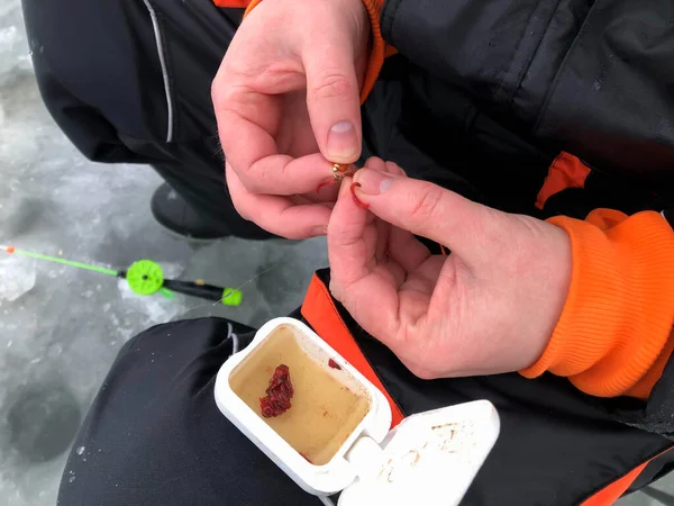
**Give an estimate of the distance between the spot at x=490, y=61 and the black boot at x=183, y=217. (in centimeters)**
30.4 cm

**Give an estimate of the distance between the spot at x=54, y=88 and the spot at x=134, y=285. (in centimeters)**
16.1 cm

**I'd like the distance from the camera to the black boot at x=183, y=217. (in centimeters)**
56.3 cm

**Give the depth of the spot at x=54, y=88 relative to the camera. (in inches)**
16.5 in

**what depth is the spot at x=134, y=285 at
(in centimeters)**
53.2 cm

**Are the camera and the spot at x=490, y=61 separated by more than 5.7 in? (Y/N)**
Y

